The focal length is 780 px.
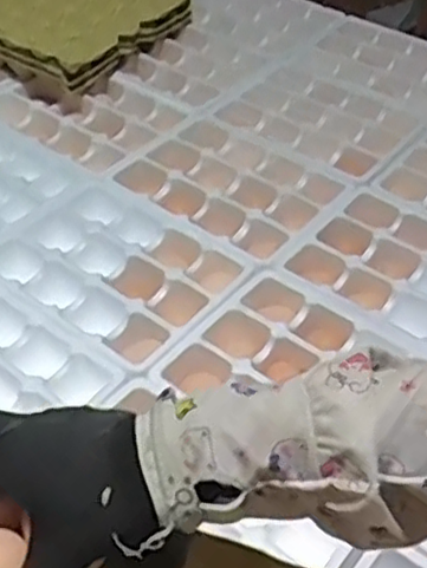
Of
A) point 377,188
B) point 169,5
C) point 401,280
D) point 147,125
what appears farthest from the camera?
point 169,5

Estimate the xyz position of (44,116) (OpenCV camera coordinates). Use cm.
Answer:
(-22.0, -21.9, 102.6)

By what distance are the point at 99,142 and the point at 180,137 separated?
10.1cm

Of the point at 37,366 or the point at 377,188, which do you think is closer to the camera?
the point at 37,366

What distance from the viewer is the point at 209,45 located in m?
1.202

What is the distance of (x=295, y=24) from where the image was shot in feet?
4.159

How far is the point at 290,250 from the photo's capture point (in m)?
0.817

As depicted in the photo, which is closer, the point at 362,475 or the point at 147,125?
the point at 362,475

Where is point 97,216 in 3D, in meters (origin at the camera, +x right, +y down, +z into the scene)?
(-0.129, -0.075, 0.874)

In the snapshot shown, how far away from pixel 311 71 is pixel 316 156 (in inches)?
9.04

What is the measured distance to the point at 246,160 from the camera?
956mm

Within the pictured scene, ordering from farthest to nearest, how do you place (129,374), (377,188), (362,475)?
(377,188), (129,374), (362,475)

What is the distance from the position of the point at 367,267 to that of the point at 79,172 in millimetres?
366

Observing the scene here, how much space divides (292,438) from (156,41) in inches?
38.38

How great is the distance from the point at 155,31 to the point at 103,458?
37.50 inches

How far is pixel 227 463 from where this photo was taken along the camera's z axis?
323mm

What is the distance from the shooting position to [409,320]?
755mm

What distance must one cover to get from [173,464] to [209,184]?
2.067 feet

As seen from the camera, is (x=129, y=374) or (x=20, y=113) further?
(x=20, y=113)

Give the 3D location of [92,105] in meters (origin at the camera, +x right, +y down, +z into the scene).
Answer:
(-0.163, -0.242, 1.063)

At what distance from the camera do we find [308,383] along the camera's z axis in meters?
0.335

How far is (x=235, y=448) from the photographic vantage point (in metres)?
0.323

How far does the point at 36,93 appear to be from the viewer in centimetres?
109.9
